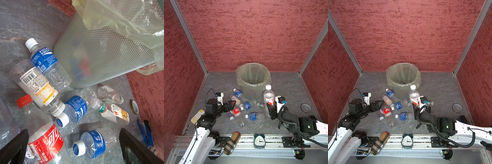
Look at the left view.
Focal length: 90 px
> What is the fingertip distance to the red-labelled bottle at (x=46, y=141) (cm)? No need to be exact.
roughly 12cm
